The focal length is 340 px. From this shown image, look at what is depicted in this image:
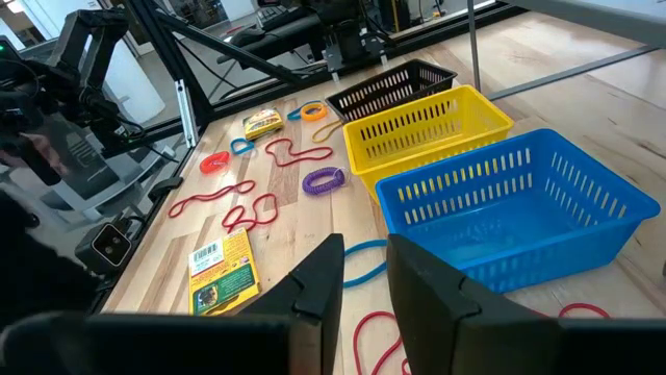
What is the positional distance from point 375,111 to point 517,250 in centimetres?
31.7

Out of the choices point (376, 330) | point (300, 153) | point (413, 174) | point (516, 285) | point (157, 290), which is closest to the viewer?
point (516, 285)

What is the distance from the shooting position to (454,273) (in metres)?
0.075

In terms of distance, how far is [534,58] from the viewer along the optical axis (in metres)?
0.513

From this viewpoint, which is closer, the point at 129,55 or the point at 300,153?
the point at 300,153

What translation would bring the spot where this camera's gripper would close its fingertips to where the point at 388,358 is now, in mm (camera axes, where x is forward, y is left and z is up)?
(123, -28, -99)

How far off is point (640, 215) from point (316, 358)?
0.748ft

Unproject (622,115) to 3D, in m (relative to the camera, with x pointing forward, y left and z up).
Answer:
(0.349, -0.301, 0.077)

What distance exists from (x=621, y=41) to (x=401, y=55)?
0.367 meters

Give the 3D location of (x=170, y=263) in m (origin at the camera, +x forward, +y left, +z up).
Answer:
(0.402, 0.195, -0.088)

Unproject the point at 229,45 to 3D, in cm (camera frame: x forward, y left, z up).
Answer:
(69.5, 21.5, 29.6)

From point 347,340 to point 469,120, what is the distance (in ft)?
0.905

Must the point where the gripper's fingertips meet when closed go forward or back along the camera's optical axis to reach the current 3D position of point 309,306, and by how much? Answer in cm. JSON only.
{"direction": "back", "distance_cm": 4.8}

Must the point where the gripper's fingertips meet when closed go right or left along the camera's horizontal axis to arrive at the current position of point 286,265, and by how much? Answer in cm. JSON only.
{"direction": "left", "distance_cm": 5.7}

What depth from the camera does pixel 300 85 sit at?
744mm

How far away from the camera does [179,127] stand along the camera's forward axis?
788 mm

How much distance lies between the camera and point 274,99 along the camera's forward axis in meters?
0.758

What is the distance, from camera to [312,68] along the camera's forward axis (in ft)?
2.532

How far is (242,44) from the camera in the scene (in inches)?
40.96

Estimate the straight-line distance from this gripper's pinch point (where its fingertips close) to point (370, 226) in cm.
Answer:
23.4

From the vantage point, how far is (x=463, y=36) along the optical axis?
0.690 m

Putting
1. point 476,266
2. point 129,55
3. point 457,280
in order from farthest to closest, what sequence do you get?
point 129,55 → point 476,266 → point 457,280

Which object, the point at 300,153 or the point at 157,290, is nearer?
the point at 157,290

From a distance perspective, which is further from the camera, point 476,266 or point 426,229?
point 426,229

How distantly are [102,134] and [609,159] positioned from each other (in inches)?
36.94

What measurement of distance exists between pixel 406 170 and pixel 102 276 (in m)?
0.395

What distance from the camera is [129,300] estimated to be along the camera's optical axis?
0.371 metres
